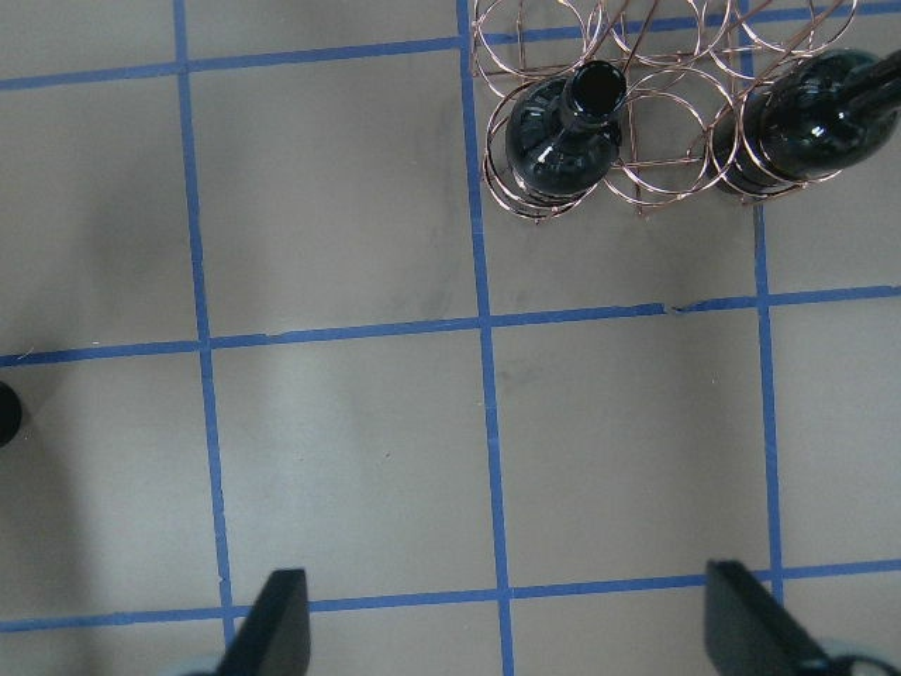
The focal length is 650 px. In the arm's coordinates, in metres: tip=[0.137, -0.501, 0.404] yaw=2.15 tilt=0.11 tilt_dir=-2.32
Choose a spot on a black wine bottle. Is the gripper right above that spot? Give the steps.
Black wine bottle: at (827, 113)
Spot straight below the gripper: (482, 411)
Gap right in the image ≈ 0.202 m
Gap up in the image ≈ 0.189 m
Image right, in the arm's axes = (cos(yaw), sin(yaw)) = (cos(2.15), sin(2.15)) = (-0.547, 0.837)
Image up, in the arm's axes = (-sin(yaw), cos(yaw)) = (-0.837, -0.547)
Move = gap right · image right + gap up · image up = 0.202 · (-0.547, 0.837) + 0.189 · (-0.837, -0.547) = (-0.269, 0.066) m
Target = tip + move = (0.137, -0.501) + (-0.269, 0.066) = (-0.132, -0.435) m
Length of the move = √((-0.269)² + 0.066²) = 0.277 m
Lined up (within 0.02 m)? 0.277 ≥ 0.02, so no
